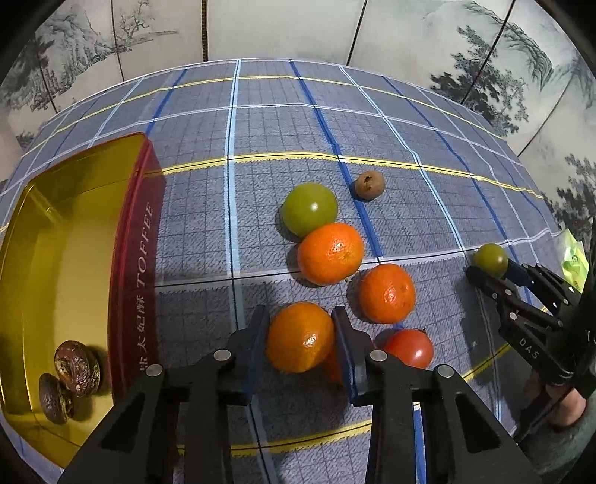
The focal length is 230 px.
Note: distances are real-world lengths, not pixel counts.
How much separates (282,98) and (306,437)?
1.148ft

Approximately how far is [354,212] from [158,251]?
154 mm

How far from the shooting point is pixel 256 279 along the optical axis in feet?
0.475

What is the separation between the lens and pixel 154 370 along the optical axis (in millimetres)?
62

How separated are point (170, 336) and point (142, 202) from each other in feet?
0.286

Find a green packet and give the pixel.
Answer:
[572, 257]

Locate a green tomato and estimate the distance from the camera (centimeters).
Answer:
(309, 209), 13.5 centimeters

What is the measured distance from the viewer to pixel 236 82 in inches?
10.61

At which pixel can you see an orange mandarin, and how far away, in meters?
(301, 337), 0.102 meters

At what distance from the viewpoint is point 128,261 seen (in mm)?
98

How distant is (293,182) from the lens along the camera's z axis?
185 mm

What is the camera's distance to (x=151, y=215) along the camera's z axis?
0.136 metres

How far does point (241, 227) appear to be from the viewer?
16.0 cm

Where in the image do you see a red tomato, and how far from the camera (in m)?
[410, 348], 0.108 m

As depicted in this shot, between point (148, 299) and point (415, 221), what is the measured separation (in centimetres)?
21.7

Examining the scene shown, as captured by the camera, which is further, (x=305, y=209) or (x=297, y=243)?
(x=297, y=243)

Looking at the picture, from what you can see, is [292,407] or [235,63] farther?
[235,63]

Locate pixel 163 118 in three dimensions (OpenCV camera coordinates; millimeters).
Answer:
(-169, -166, 214)

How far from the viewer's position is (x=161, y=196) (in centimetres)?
15.8

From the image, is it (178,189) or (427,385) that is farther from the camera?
(178,189)

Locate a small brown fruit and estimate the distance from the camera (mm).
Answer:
[370,185], 170 mm

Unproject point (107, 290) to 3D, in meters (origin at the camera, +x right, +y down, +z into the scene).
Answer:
(-0.139, 0.029, 0.122)
